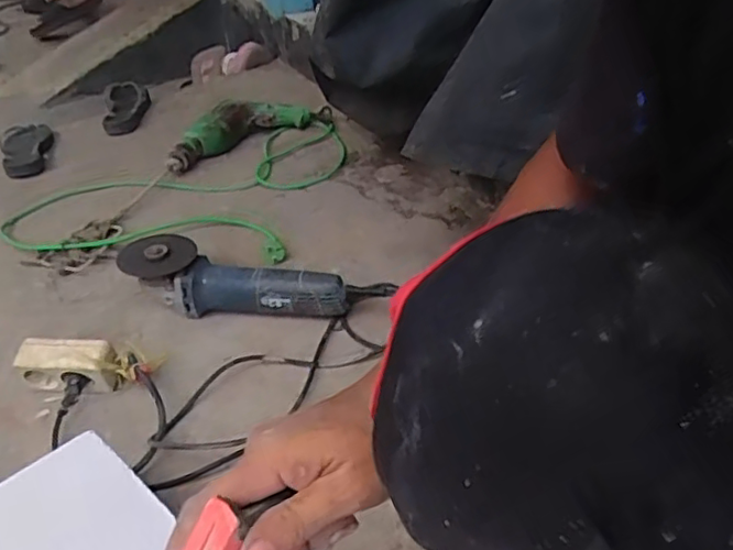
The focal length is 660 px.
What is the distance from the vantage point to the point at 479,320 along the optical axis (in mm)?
203

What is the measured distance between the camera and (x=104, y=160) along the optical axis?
4.188 feet

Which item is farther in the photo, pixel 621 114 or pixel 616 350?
pixel 621 114

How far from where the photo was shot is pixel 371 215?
1069mm

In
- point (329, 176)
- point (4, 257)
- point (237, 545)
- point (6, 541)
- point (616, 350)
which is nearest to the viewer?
point (616, 350)

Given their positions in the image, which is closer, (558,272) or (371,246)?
(558,272)

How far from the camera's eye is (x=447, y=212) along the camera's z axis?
105.7 centimetres

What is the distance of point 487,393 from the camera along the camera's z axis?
0.196 m

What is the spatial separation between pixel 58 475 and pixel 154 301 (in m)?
0.345

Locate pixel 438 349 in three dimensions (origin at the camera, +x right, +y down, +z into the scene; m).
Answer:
(0.023, 0.023, 0.207)

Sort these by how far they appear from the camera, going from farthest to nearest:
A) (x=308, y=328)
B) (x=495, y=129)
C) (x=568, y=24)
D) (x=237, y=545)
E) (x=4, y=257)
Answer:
(x=4, y=257)
(x=308, y=328)
(x=495, y=129)
(x=568, y=24)
(x=237, y=545)

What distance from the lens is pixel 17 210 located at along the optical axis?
42.68 inches

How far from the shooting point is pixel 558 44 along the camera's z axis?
649mm

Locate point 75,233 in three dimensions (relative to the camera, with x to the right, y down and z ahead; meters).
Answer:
(-0.444, -0.063, 1.012)

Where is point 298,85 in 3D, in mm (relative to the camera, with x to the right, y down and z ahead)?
(-151, -424, 1481)

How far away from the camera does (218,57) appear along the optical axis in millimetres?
1650

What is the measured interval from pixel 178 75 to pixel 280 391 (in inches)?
50.58

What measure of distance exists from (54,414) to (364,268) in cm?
44.5

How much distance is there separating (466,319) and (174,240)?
0.709 metres

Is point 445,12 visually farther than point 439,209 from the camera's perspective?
No

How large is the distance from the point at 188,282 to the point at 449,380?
0.665 meters

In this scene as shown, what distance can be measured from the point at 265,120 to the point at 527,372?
1167mm

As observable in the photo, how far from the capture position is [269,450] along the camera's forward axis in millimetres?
337
